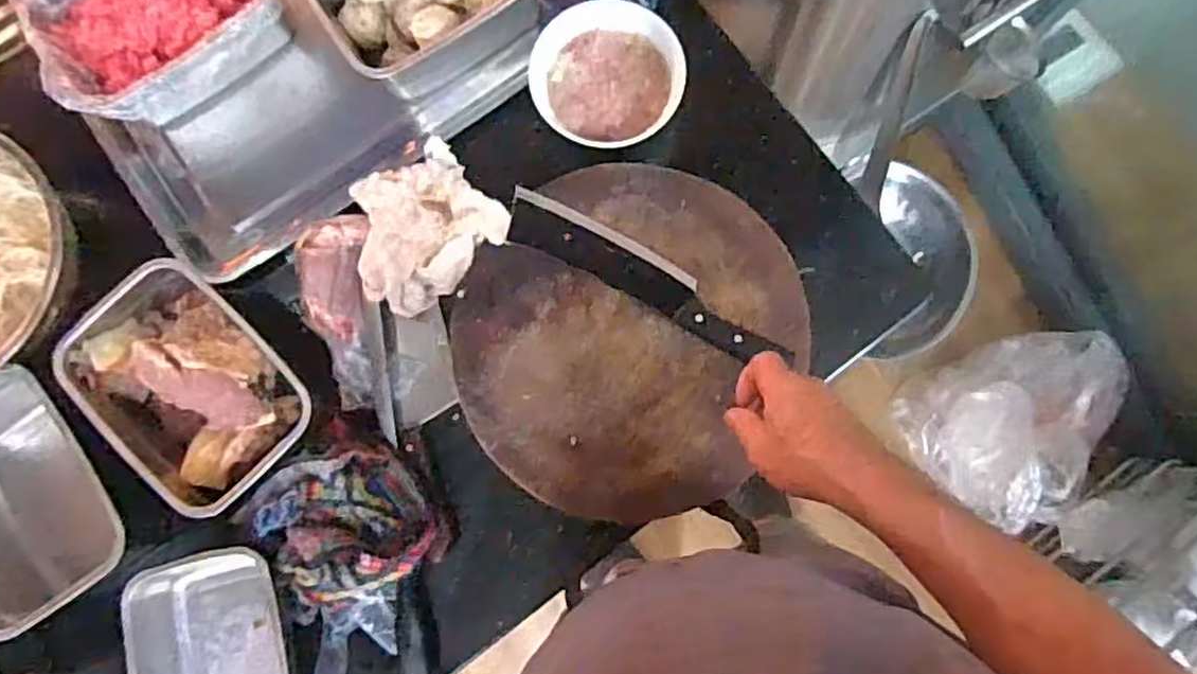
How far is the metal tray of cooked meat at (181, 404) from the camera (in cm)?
65.0
